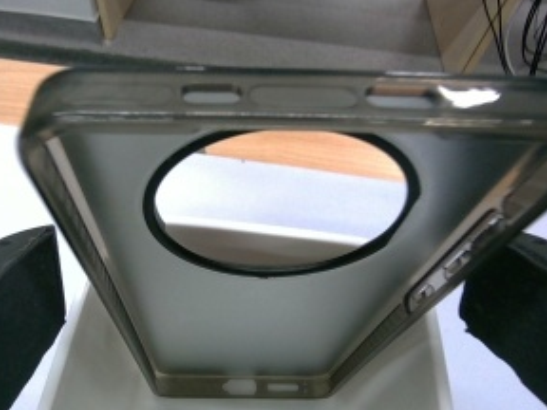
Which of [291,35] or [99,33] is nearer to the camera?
[99,33]

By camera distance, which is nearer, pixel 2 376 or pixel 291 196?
pixel 2 376

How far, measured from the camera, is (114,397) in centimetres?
13.9

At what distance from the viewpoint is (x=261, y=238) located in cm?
12.8

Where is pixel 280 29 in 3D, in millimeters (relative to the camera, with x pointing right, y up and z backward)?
(19, 617, -1470)

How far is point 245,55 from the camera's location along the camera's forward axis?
1.36 metres

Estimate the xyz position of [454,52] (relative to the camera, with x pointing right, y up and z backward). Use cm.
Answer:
(56.2, 48.0, -137.6)

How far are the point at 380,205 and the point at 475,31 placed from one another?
3.983ft

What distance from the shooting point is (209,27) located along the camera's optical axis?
1.44 meters

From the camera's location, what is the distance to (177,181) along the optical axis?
25.5cm

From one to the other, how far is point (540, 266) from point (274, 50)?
4.646 feet

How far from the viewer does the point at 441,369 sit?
0.348 feet

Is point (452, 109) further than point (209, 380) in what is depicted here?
No

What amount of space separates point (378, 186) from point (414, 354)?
0.18 m

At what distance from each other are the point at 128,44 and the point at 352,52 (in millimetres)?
751

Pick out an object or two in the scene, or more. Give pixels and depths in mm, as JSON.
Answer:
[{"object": "white tray", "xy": [392, 384], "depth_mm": 110}]

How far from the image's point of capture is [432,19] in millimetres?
1595

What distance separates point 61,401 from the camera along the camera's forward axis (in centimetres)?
9.1
